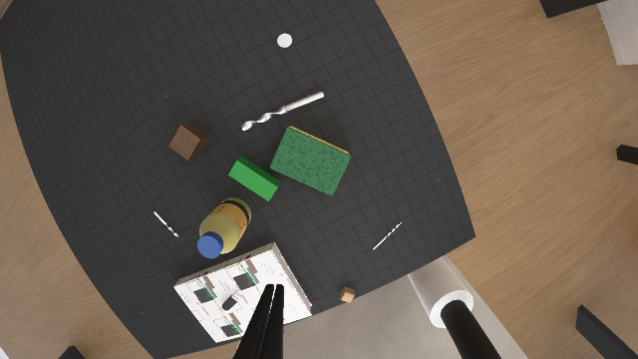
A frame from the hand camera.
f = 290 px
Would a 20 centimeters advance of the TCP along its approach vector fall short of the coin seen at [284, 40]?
yes
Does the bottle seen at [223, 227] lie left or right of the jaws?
left
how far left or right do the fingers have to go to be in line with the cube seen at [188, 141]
left by 15.8 centimeters
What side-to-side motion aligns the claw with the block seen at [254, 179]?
left by 6.6 centimeters
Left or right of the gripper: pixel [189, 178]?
left
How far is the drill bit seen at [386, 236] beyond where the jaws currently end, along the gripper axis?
approx. 28.8 centimeters
